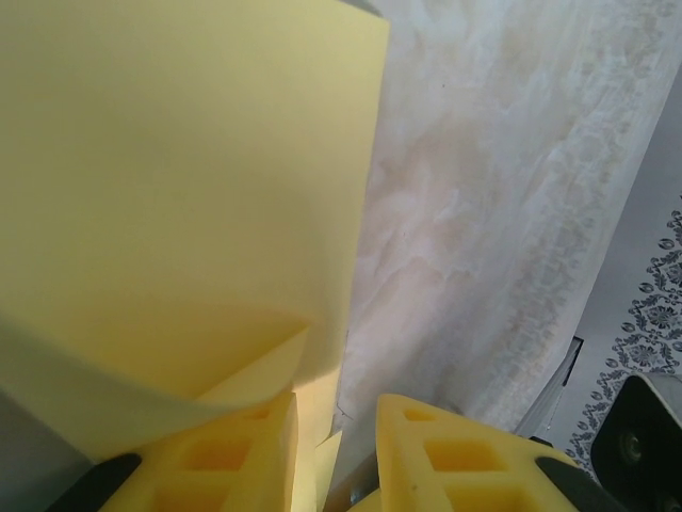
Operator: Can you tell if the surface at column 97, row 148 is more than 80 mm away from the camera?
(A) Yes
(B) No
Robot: B
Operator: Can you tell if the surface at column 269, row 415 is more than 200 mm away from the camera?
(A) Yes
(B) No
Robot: B
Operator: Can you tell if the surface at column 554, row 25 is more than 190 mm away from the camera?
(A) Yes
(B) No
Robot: B
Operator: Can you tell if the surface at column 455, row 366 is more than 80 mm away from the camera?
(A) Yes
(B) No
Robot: A
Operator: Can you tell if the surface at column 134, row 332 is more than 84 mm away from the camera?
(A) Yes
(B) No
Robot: B
